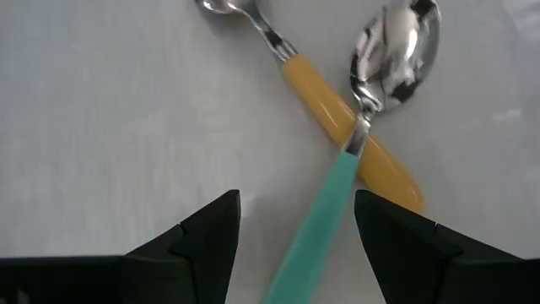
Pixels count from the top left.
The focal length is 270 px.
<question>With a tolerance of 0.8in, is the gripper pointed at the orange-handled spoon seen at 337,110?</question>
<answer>no</answer>
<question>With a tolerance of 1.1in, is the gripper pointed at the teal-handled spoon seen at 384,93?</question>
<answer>no</answer>
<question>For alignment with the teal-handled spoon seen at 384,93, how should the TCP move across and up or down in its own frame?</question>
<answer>right: 47mm / up: 37mm</answer>
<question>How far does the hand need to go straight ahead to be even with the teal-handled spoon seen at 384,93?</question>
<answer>45mm</answer>
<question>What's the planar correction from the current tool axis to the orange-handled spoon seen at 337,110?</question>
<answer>right: 23mm / up: 29mm</answer>
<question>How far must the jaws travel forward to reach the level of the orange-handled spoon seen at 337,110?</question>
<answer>44mm</answer>
